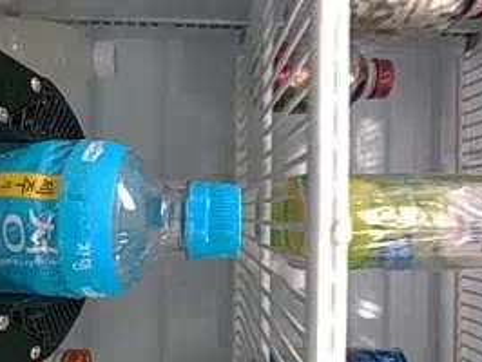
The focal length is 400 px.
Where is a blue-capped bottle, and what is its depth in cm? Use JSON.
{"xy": [44, 218], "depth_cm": 14.3}
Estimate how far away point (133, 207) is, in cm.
15.2
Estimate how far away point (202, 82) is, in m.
0.49
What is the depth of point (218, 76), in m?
0.49
